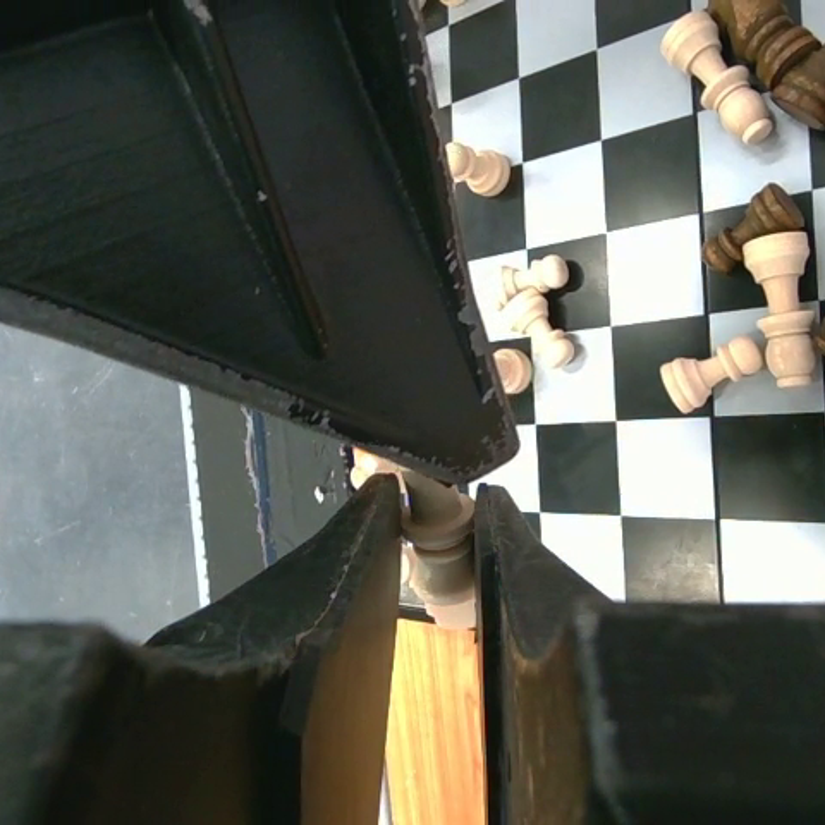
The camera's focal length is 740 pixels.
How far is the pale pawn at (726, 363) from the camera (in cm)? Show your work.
Physical size ≈ 2.7 cm
Endpoints: (669, 392), (757, 348)
Size in pixels = sqrt((757 - 669)^2 + (392 - 348)^2) = 98 px
Depth = focal length * physical size / size in pixels = 740 * 2.7 / 98 = 20.4 cm
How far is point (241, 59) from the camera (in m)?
0.087
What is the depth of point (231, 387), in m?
0.094
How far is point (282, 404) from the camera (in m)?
0.098
